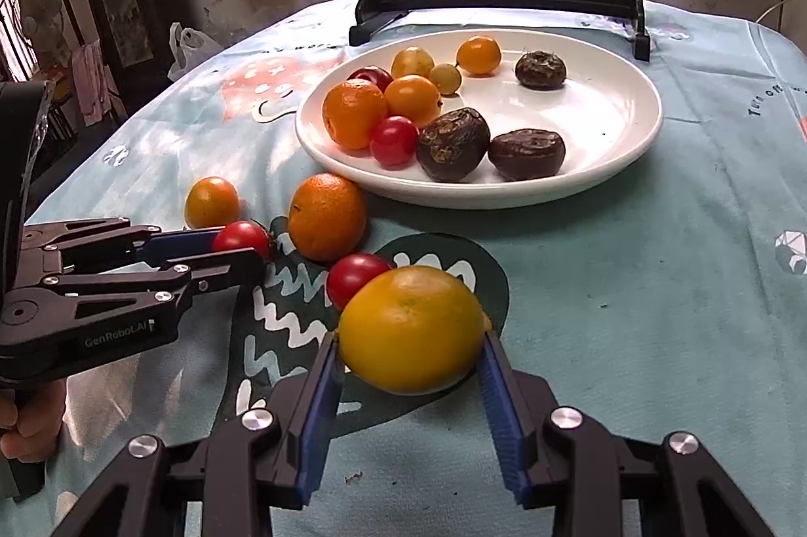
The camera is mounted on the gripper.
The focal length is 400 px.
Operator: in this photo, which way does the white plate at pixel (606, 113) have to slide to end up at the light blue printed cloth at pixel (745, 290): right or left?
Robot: Right.
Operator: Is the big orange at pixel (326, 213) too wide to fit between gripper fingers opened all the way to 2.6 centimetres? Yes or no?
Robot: Yes.
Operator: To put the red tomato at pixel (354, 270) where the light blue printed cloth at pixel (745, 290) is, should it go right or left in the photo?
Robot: Right.
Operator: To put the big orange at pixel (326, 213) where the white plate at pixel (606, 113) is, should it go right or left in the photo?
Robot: Right.
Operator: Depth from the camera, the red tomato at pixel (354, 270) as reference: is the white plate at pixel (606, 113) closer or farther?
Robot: Farther.
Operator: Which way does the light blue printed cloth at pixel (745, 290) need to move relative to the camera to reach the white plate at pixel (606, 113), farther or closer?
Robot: Farther.
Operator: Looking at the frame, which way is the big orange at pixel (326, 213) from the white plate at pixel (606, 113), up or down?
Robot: Down.
